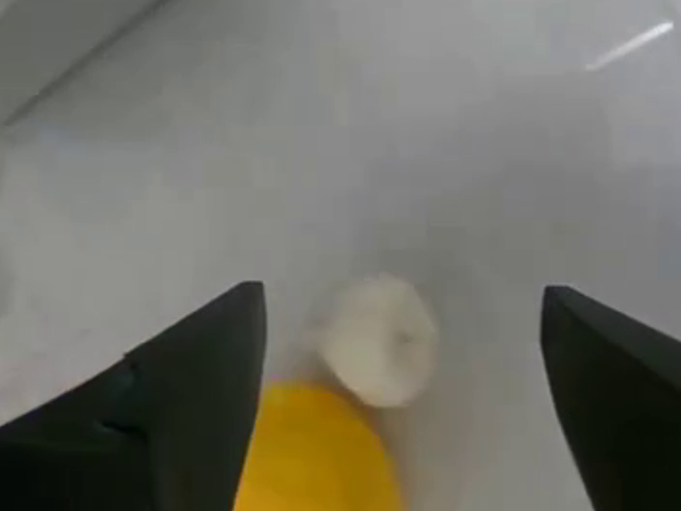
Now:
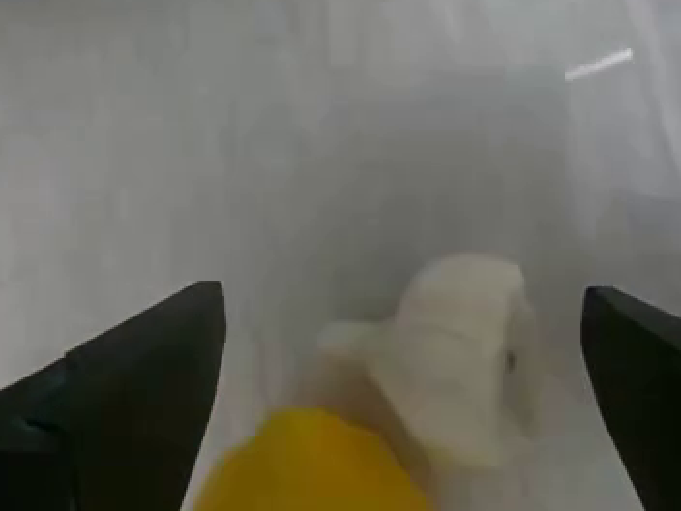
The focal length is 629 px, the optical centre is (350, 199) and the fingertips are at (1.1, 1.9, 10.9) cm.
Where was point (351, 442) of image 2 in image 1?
[313, 399]
